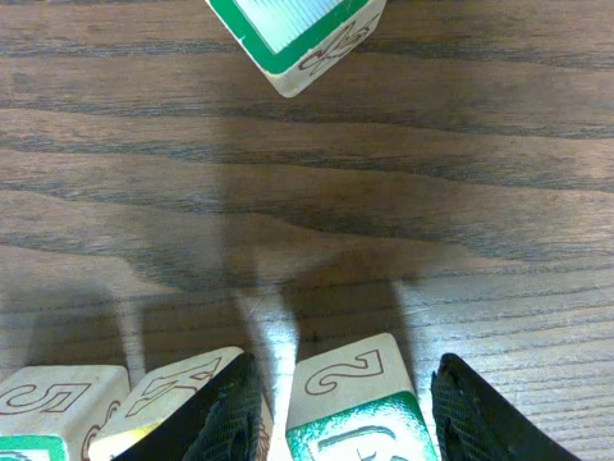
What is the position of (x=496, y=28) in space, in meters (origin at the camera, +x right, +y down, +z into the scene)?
(0.048, -0.051, 0.101)

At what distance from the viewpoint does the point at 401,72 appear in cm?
10.4

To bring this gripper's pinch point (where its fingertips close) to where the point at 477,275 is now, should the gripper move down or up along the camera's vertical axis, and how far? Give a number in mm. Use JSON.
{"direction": "up", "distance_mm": 21}

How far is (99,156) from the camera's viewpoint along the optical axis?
0.11 meters

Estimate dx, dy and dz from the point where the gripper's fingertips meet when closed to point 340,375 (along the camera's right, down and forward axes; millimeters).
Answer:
(1, 2, 8)

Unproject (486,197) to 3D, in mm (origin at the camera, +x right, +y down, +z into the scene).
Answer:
(49, -9, 109)

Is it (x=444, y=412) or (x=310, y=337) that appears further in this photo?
(x=310, y=337)

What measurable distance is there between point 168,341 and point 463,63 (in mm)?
110

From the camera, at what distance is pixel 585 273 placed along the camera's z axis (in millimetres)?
111

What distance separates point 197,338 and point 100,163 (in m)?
0.05

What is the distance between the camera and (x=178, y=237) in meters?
0.12

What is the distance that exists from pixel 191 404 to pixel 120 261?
0.192 ft

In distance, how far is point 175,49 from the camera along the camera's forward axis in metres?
0.11

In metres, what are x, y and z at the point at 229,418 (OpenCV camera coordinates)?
(-0.014, 0.033, 0.075)

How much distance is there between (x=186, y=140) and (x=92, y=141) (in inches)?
0.94

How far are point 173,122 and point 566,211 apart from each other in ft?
0.35

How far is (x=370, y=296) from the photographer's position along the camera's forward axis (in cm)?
11.5

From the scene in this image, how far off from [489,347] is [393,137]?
6.7 cm

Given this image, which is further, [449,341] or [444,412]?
[449,341]

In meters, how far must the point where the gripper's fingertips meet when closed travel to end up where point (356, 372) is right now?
0.009

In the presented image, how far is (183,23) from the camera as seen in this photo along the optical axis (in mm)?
105

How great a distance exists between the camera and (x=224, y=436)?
0.241ft

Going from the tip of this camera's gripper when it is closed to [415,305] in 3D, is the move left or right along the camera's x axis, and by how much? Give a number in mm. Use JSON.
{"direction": "right", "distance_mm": 23}

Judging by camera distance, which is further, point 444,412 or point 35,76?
point 35,76

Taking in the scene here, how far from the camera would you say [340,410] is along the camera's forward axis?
0.09 m
